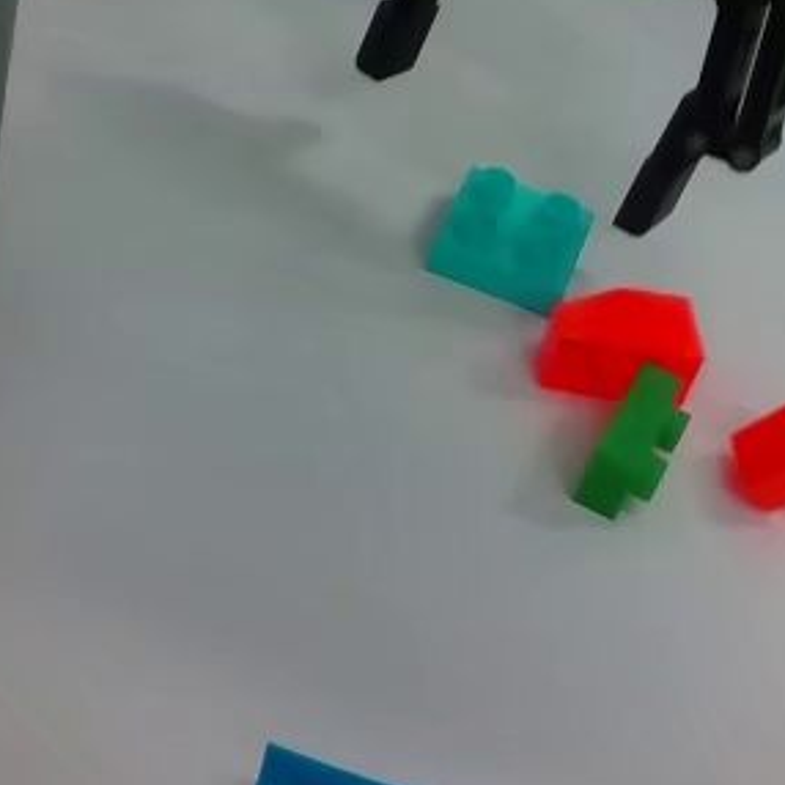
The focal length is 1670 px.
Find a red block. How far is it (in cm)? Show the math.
Pixel: (605, 336)
Edge pixels: (543, 339), (702, 350)
Span in the image = sqrt((702 - 543)^2 + (350 - 339)^2) = 159 px
Real span ≈ 3.2 cm
Depth = focal length * real span / span in the image = 1670 * 3.2 / 159 = 33.6 cm
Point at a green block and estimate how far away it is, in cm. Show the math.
Pixel: (629, 465)
Edge pixels: (607, 430), (665, 460)
Span in the image = sqrt((665 - 607)^2 + (460 - 430)^2) = 65 px
Real span ≈ 1.2 cm
Depth = focal length * real span / span in the image = 1670 * 1.2 / 65 = 30.8 cm
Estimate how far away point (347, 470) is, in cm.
32.0
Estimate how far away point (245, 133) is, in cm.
39.3
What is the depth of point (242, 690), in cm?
27.9
